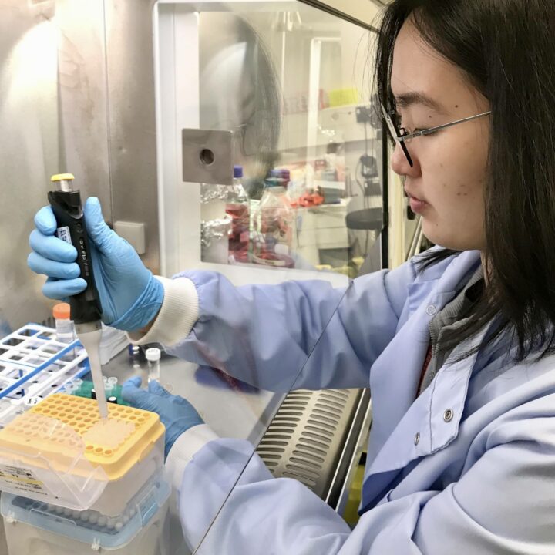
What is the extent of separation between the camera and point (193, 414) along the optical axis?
0.94 metres

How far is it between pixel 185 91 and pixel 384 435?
0.92 meters

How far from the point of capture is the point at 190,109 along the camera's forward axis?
1.38 m

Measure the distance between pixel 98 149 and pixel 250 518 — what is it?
92 cm

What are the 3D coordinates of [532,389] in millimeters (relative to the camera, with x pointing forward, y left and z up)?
(760, -341, -150)

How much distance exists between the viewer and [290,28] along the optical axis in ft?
5.19

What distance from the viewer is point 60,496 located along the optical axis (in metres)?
0.72

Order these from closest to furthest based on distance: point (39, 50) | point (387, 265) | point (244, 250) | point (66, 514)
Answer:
point (66, 514) < point (39, 50) < point (244, 250) < point (387, 265)

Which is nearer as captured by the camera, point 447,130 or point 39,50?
point 447,130

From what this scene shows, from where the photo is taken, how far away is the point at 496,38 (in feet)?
2.43

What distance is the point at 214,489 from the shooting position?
0.85 m

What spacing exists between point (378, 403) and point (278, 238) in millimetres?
602

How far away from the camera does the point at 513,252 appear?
80 cm

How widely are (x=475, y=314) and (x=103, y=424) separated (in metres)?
0.63

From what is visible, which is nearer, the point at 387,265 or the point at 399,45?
the point at 399,45

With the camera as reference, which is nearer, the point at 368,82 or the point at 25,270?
the point at 25,270

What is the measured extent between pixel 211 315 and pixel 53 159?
1.77 feet

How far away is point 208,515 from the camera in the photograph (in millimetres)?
824

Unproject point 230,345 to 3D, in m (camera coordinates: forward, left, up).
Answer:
(1.21, 0.10, -0.15)

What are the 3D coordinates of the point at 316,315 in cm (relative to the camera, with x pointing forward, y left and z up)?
(135, -9, -9)

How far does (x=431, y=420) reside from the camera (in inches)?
36.0

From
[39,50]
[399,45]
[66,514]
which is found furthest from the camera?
[39,50]

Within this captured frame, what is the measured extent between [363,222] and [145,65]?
3.14 feet
